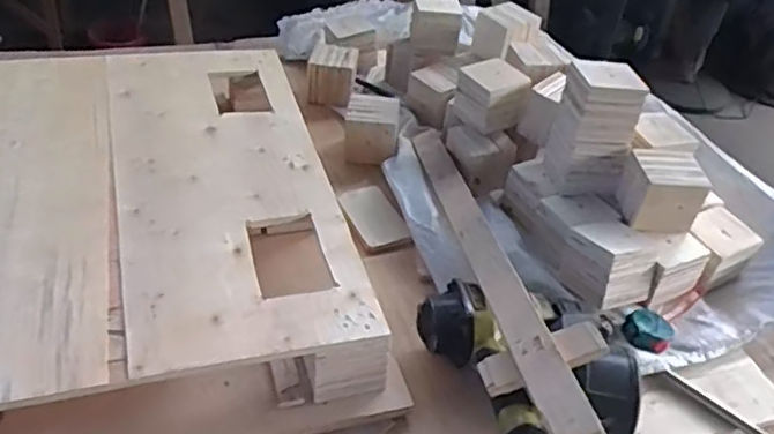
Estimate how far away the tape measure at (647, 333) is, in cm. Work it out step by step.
Endpoints: (624, 319), (670, 342)
Actual size: about 7.0 cm
Size in pixels = sqrt((670 - 624)^2 + (342 - 319)^2) = 51 px
Focal length: about 690 px
Distance = focal length * actual size / size in pixels = 690 * 7.0 / 51 = 94.7 cm
